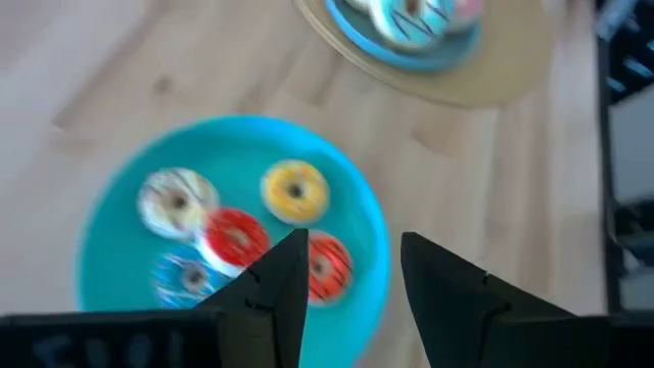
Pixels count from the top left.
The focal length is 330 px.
If the robot finishes with the blue sprinkled donut at (187, 280) and moves on to the yellow sprinkled donut at (293, 183), is its sideways motion in the image to the right or left? Answer in JSON.
=> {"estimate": "right"}
Suppose the wrist-camera picture is spun 180 degrees. Of the blue sprinkled donut at (187, 280) or the yellow sprinkled donut at (293, 183), which ends up closer to the image's bottom? Answer in JSON.
=> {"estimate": "the yellow sprinkled donut"}
Would 'it's to the left of the blue sprinkled donut at (187, 280)' be a correct hint for locating the yellow sprinkled donut at (293, 183) in this photo? Answer in JSON.
=> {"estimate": "no"}
